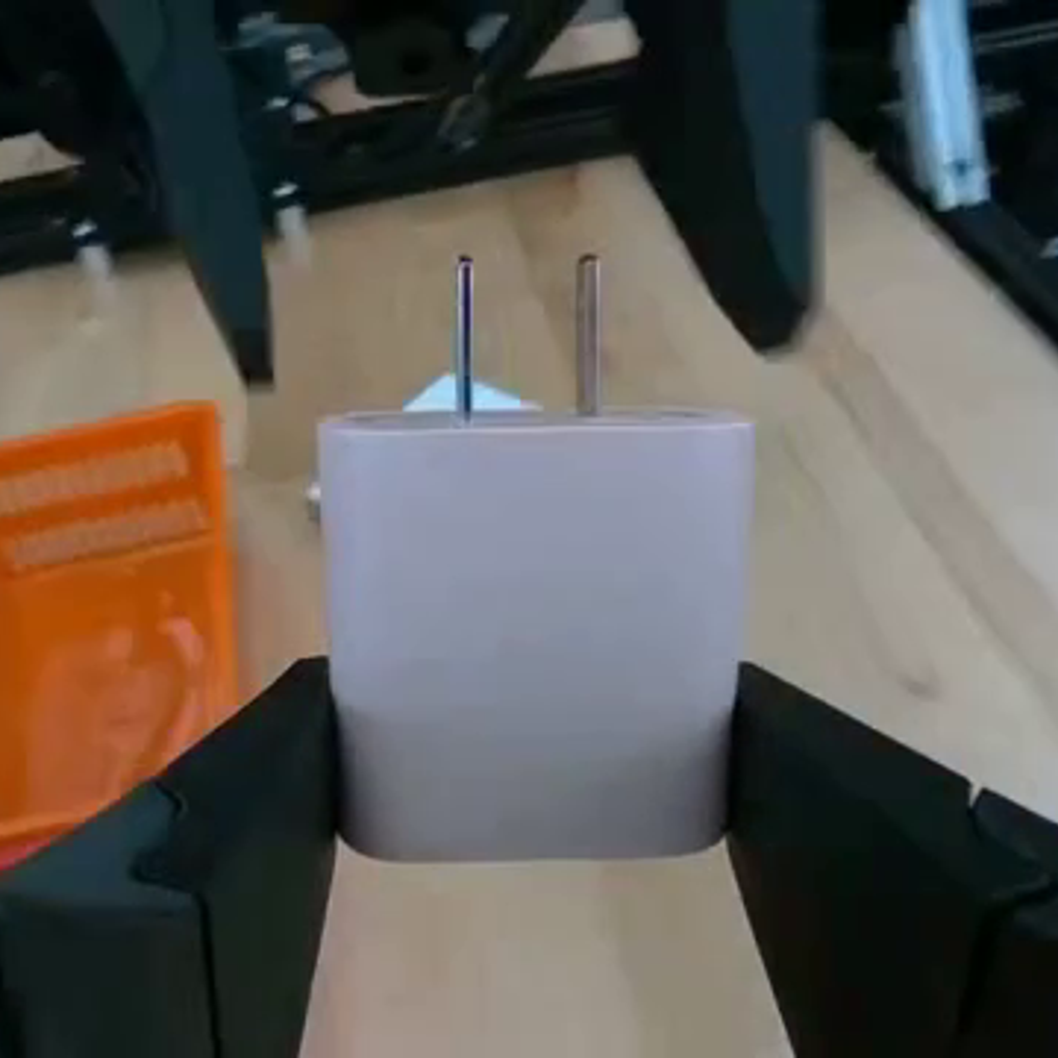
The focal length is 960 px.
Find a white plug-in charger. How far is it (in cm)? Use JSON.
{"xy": [536, 533], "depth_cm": 8.7}
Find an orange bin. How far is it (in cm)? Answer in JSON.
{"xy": [39, 677], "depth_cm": 33.0}
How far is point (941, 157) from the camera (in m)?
0.451
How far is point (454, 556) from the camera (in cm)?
8.8
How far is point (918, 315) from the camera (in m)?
0.400
